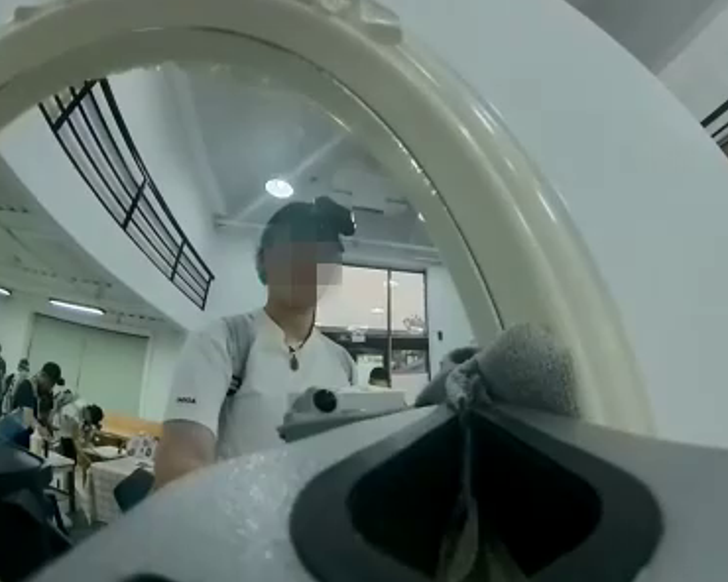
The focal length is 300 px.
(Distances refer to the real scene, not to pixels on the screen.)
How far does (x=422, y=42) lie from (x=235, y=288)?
21.339 ft

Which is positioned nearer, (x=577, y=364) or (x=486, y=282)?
(x=577, y=364)

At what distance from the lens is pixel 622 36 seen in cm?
211.4

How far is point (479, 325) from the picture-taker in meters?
0.147

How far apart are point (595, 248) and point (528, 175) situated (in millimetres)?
51

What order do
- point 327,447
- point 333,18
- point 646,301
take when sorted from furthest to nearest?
point 333,18 > point 646,301 > point 327,447

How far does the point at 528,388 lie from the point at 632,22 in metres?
5.102

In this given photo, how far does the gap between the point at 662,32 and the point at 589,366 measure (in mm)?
5208

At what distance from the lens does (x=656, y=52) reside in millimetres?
1959

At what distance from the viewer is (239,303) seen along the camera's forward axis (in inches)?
237.63

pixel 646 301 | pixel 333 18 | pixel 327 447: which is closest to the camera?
pixel 327 447

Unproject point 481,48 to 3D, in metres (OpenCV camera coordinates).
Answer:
(0.074, -0.177, 0.163)

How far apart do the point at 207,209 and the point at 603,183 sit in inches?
260.52

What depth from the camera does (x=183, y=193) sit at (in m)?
4.708

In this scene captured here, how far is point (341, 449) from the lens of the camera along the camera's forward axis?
0.279 feet

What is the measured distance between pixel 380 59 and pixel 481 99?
0.061m

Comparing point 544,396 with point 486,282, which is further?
point 486,282

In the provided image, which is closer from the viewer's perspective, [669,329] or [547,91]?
[669,329]

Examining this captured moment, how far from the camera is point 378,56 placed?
5.48 inches

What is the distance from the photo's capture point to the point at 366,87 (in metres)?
0.154

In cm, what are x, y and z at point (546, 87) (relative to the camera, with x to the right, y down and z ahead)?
(12.8, -15.6, 16.5)

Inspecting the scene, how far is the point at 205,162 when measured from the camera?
185.96 inches

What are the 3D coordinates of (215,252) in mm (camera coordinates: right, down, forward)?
(-3111, -743, 6225)
